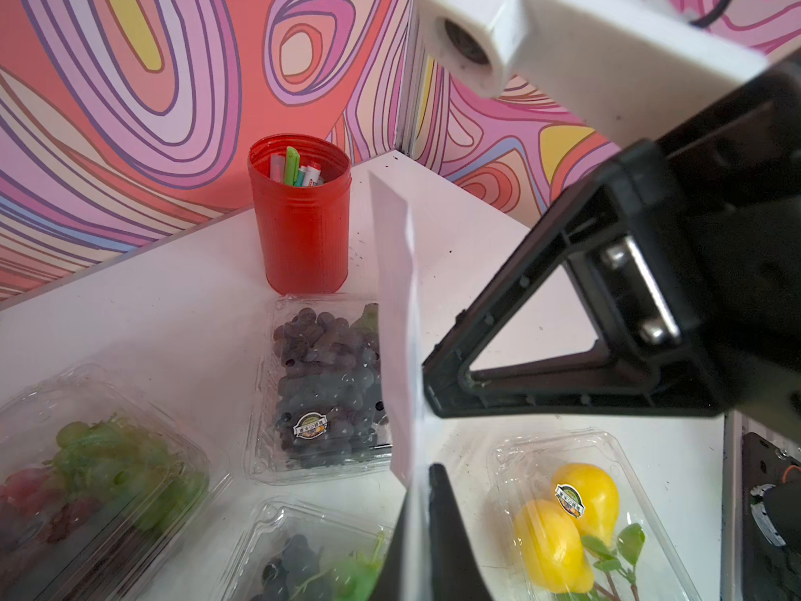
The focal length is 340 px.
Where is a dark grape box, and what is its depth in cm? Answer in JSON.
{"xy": [325, 383], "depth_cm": 29.6}
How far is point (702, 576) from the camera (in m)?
0.320
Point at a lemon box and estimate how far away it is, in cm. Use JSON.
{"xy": [579, 514], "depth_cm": 27.2}
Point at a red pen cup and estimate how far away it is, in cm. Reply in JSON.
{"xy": [303, 232], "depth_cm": 37.3}
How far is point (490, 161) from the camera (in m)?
0.709
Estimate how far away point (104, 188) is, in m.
0.402
